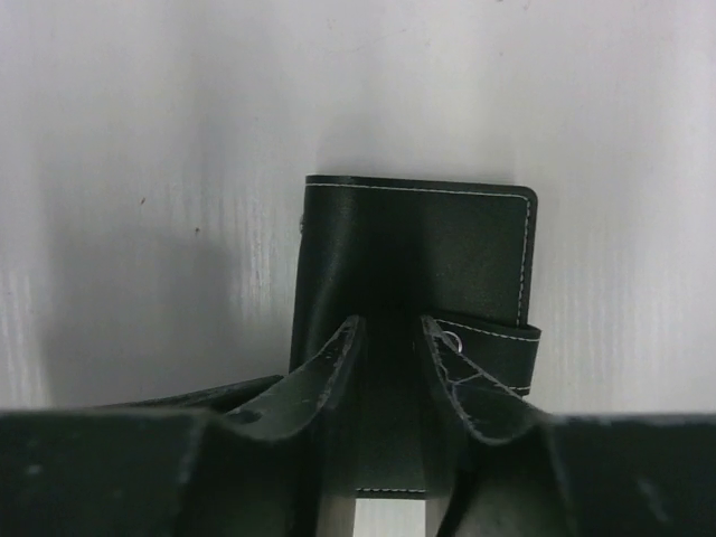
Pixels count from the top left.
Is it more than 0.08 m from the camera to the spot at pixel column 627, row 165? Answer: yes
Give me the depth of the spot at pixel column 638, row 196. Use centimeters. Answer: Its depth is about 16.2 cm.
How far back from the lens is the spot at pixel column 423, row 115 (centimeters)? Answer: I'd say 16.2 cm.
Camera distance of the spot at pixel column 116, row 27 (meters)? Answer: Maybe 0.164 m.
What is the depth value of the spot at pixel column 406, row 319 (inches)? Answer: Close to 6.1 in.
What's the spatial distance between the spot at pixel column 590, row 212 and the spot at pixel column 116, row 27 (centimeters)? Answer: Roughly 17.0 cm in a straight line.
